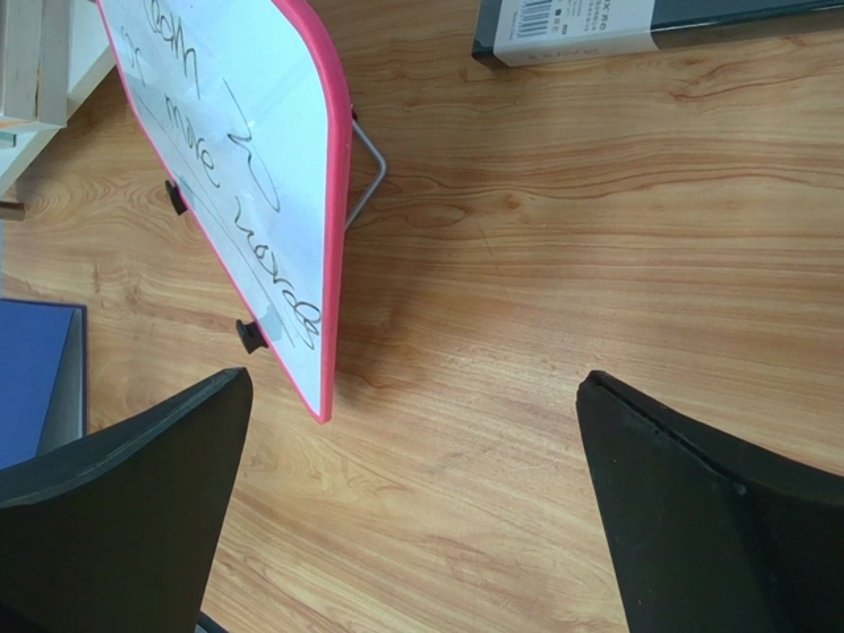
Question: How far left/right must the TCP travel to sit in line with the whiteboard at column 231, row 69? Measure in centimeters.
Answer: 7.2 centimetres to the left, more or less.

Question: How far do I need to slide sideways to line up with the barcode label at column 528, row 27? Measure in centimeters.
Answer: 5.8 centimetres to the right, approximately.

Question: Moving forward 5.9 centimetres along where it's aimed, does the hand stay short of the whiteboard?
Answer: yes

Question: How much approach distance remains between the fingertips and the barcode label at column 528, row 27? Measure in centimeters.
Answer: Close to 21.2 centimetres.

